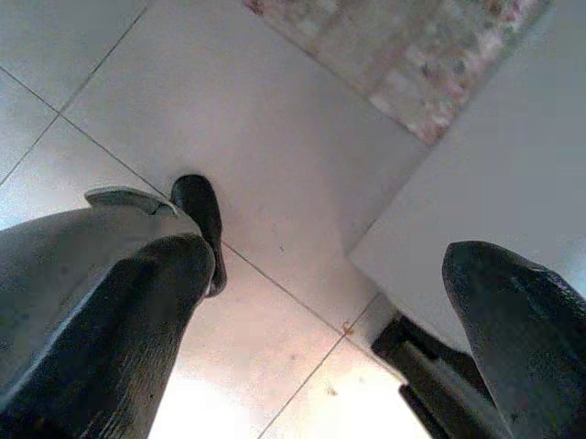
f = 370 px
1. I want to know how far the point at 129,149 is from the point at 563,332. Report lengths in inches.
24.6 inches.
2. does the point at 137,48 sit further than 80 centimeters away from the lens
No.
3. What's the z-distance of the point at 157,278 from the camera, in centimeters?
7.4 centimeters.
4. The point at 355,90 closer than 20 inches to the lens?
No.
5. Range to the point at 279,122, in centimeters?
60.5 centimeters.
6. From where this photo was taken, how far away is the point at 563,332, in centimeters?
6.1 centimeters.
